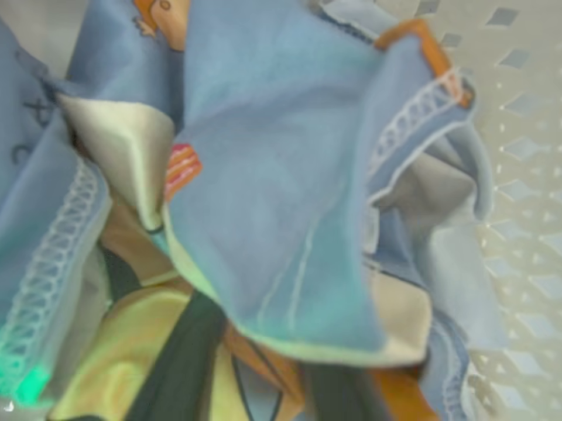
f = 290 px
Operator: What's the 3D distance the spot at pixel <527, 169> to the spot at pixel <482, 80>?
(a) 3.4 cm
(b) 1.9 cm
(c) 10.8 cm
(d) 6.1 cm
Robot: d
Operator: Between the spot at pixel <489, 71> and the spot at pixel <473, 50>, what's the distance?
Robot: 1.5 cm
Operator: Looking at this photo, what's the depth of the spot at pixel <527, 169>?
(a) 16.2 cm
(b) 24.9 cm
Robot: a
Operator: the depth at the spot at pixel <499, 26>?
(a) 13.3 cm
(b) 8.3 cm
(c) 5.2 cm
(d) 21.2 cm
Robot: a
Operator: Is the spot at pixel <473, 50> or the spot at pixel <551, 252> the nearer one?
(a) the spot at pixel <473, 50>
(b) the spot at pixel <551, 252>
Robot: a
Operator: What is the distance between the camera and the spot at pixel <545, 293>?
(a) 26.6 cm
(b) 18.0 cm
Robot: b
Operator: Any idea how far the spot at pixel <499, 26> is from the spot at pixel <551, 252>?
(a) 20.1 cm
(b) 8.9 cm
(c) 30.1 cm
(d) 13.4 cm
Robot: d
